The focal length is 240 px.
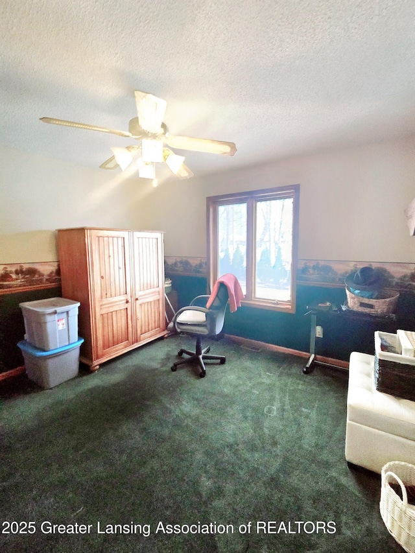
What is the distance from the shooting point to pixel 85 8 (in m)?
1.05

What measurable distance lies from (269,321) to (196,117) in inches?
100.0

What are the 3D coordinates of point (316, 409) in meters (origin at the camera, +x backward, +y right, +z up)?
(-2.13, 0.96, -1.17)

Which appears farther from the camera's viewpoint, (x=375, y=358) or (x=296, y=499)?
(x=375, y=358)

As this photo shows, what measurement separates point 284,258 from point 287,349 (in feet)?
3.99

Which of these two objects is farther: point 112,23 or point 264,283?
point 264,283

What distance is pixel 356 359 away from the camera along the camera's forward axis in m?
2.10

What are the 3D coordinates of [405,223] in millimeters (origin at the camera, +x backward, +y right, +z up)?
(-2428, 1980, 532)

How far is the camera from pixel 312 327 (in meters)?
2.82

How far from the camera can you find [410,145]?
2352 mm

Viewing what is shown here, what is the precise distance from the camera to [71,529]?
4.10 ft

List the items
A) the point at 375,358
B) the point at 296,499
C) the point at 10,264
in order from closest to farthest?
the point at 296,499
the point at 375,358
the point at 10,264

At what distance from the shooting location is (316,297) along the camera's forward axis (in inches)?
117

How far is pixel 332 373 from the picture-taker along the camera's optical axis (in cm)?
271

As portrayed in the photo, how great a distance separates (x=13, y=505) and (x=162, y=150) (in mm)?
2312

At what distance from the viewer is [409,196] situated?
7.86 feet

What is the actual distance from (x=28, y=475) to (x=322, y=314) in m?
2.85

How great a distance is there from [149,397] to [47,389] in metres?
1.09

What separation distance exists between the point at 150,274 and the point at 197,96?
2.25 metres

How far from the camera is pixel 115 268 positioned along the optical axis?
2.96 m

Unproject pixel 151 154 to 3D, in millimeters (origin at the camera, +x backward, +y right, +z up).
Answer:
(-1654, -382, 830)

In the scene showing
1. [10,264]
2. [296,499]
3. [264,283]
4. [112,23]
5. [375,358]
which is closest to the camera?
[112,23]

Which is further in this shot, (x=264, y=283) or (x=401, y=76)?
(x=264, y=283)
